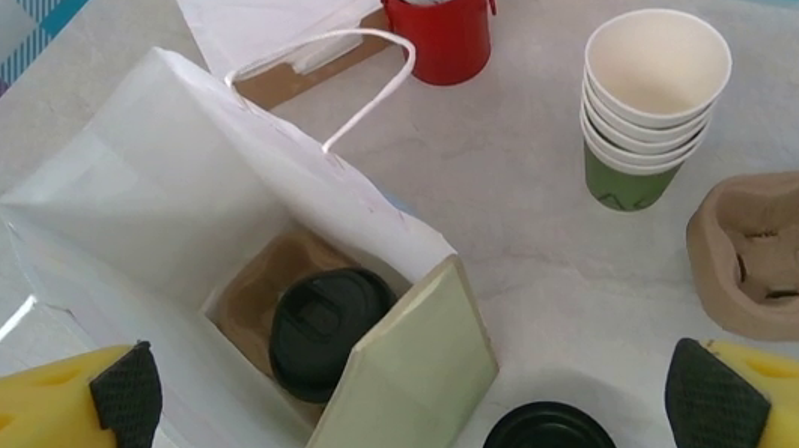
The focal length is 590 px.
The white paper bag at pixel (x=122, y=179) and the spare cardboard carrier at pixel (x=786, y=254) differ in distance from the gripper's fingertips, and the farther object is the spare cardboard carrier.
In terms of distance from the viewer, the brown carrier at pixel (x=249, y=292) is, compared with the white paper bag at pixel (x=122, y=179), farther.
If the white paper bag at pixel (x=122, y=179) were picked up and set down at the brown carrier at pixel (x=249, y=292), it would have traveled across the image to the right.
For the brown carrier at pixel (x=249, y=292) versus the white paper bag at pixel (x=122, y=179) in the camera frame, the vertical direction is down.
